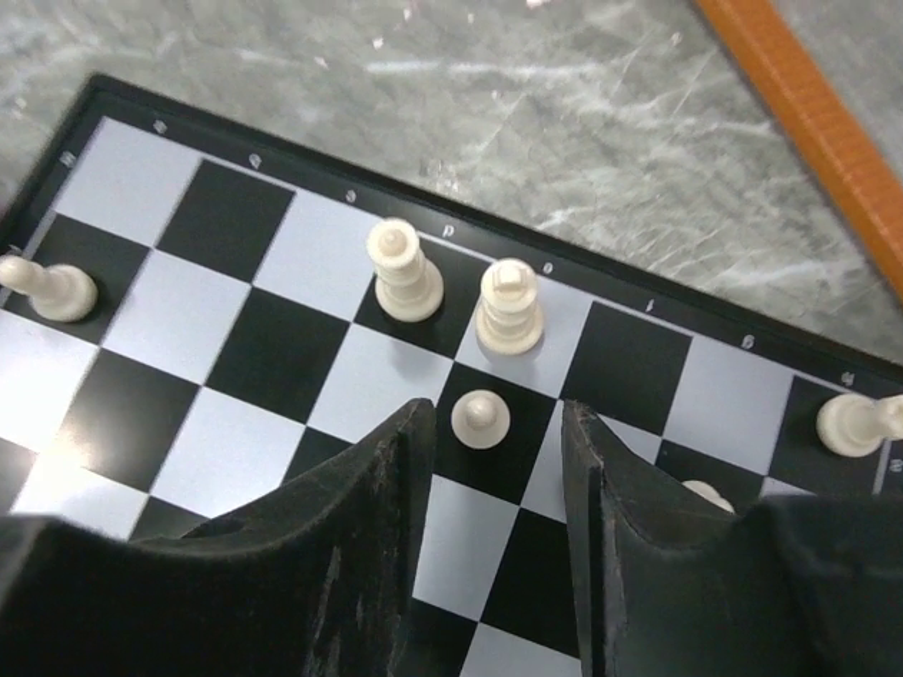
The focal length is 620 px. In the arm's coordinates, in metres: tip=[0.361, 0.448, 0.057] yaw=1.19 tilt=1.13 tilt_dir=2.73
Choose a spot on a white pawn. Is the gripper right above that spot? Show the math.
White pawn: at (60, 289)
Going straight down, the gripper lands at: (495, 428)
Error right in the image: about -0.120 m
Error up in the image: about 0.036 m
Image right, in the arm's axes = (cos(yaw), sin(yaw)) = (cos(1.19), sin(1.19)) = (0.372, 0.928)
Image up, in the arm's axes = (-sin(yaw), cos(yaw)) = (-0.928, 0.372)
Move = error right * image right + error up * image up = -0.120 * (0.372, 0.928) + 0.036 * (-0.928, 0.372) = (-0.078, -0.098) m
Target = tip + move = (0.361, 0.448) + (-0.078, -0.098) = (0.283, 0.350) m
Distance to move = sqrt((-0.078)^2 + (-0.098)^2) = 0.125 m
Lined up (within 0.02 m)? 0.125 >= 0.02, so no
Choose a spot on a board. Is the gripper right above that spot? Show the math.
Board: at (123, 421)
Going straight down, the gripper lands at: (495, 428)
Error right in the image: about -0.102 m
Error up in the image: about 0.001 m
Image right, in the arm's axes = (cos(yaw), sin(yaw)) = (cos(1.19), sin(1.19)) = (0.372, 0.928)
Image up, in the arm's axes = (-sin(yaw), cos(yaw)) = (-0.928, 0.372)
Move = error right * image right + error up * image up = -0.102 * (0.372, 0.928) + 0.001 * (-0.928, 0.372) = (-0.039, -0.094) m
Target = tip + move = (0.361, 0.448) + (-0.039, -0.094) = (0.322, 0.354) m
Distance to move = sqrt((-0.039)^2 + (-0.094)^2) = 0.102 m
Lined up (within 0.02 m)? 0.102 >= 0.02, so no
